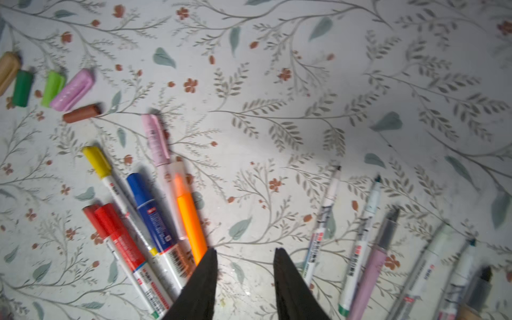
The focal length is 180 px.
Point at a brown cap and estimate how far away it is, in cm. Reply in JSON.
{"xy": [88, 111], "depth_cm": 20.8}
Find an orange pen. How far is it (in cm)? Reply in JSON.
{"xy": [182, 192], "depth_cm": 19.4}
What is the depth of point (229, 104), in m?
0.203
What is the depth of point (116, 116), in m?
0.215
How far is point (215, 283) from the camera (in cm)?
7.0
